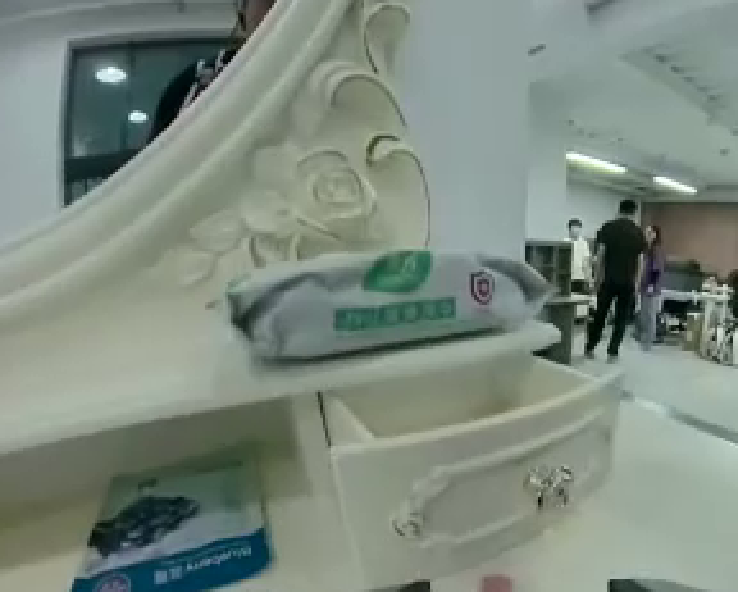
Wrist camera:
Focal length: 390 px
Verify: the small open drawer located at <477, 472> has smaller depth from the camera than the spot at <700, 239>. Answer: yep
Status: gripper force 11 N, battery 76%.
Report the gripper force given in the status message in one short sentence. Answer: The gripper force is 11 N.
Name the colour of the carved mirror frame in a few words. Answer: Creamy off-white
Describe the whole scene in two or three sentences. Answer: An ornate cream dressing table with a carved mirror frame has a soft plastic pack on its ledge, an open drawer, and a blueberry packet in an open compartment. Behind it, a few people stand in a bright indoor space with ceiling lights and cluttered tables.
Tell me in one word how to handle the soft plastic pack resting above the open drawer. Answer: Gently
